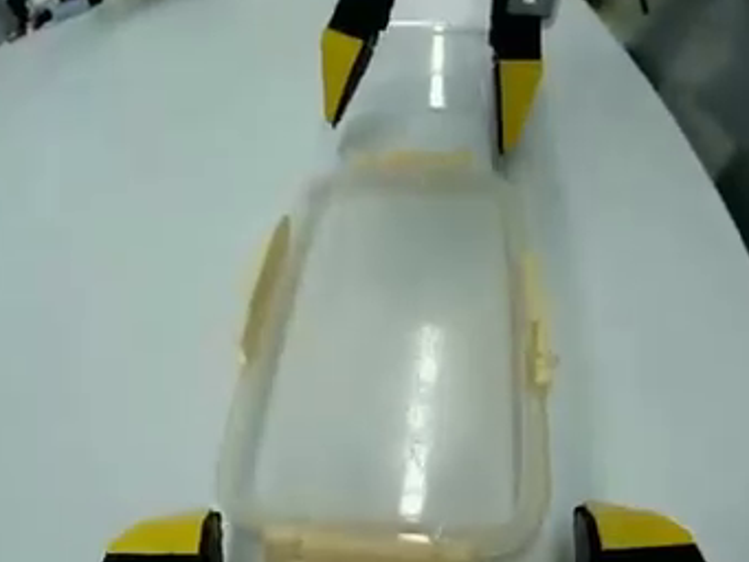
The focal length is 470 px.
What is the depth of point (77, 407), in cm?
16.6
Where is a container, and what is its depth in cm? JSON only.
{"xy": [385, 455], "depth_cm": 15.6}
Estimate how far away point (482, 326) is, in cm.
18.6
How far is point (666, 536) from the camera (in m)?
0.082
